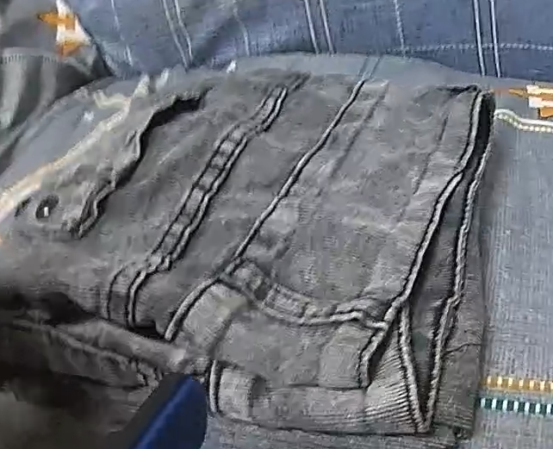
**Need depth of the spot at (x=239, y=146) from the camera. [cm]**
24.6 centimetres

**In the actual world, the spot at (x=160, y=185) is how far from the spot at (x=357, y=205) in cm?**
8.9 centimetres

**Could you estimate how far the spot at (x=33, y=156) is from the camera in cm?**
43.2 centimetres

